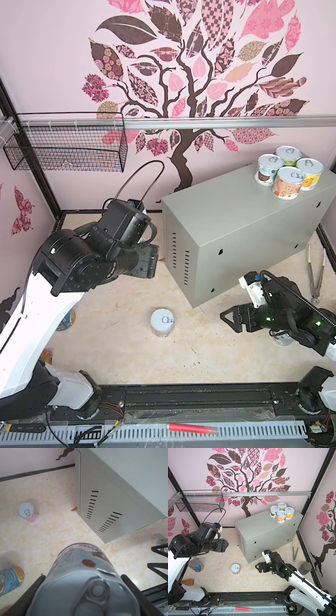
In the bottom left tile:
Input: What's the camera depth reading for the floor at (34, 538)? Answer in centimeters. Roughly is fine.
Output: Measured from the camera, the floor at (34, 538) is 47 cm away.
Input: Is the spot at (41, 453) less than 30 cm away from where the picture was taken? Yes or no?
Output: No.
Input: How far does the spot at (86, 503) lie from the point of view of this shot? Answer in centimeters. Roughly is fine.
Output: The estimated depth of the spot at (86, 503) from the camera is 33 cm.
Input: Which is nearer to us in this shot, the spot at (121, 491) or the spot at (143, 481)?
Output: Looking at the spot at (121, 491) and the spot at (143, 481), the camera sits closer to the spot at (143, 481).
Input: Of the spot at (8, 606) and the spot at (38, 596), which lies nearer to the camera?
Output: Between the spot at (8, 606) and the spot at (38, 596), the lens is nearest to the spot at (38, 596).
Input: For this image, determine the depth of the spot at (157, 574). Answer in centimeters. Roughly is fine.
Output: In this image, the depth of the spot at (157, 574) is roughly 47 cm.
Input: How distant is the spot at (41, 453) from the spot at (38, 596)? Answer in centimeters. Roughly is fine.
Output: The Euclidean distance from the spot at (38, 596) to the spot at (41, 453) measures 64 cm.
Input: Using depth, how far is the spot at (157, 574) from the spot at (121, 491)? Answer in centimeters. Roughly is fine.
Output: The vector from the spot at (157, 574) to the spot at (121, 491) has a length of 48 cm.
